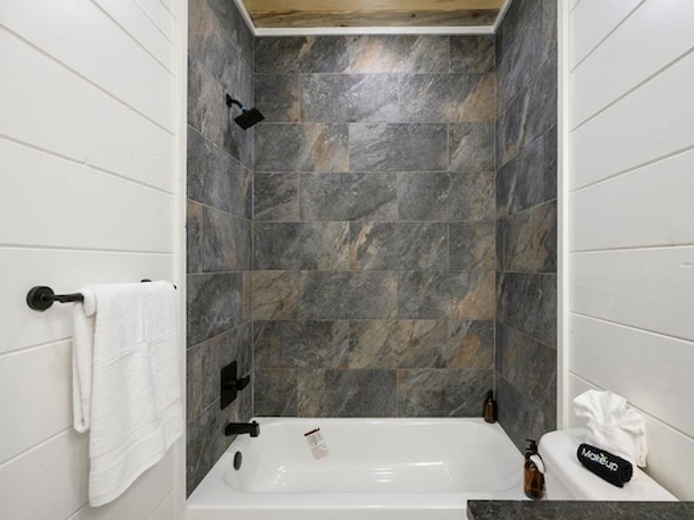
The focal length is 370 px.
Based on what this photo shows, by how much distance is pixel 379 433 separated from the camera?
84.1 inches

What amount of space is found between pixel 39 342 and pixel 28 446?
21 centimetres

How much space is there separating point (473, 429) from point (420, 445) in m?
0.32

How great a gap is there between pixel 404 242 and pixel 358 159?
57cm

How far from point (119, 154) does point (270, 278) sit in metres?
1.23

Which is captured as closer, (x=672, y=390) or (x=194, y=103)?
(x=672, y=390)

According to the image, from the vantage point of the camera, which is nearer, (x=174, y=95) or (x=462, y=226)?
(x=174, y=95)

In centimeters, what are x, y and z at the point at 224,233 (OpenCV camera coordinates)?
(-58, -13, 183)

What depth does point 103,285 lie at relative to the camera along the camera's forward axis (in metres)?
0.95

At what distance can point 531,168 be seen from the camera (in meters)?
1.58

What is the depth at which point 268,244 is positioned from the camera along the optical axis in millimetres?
2252

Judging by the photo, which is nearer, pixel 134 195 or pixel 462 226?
pixel 134 195

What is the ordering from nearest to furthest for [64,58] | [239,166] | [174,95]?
1. [64,58]
2. [174,95]
3. [239,166]

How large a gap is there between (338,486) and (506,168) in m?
2.00

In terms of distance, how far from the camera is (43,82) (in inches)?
33.6

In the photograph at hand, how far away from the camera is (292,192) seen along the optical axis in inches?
88.3

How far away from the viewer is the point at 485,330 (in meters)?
2.13

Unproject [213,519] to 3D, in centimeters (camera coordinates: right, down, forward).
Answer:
(-51, 100, 143)

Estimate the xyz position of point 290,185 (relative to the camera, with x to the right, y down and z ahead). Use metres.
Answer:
(-0.33, -0.44, 2.24)

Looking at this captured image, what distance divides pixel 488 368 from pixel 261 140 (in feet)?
6.33

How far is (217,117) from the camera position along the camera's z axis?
1.76m

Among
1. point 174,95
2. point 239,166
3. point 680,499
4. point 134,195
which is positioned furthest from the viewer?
point 239,166

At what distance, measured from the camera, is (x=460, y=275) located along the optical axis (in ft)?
7.03
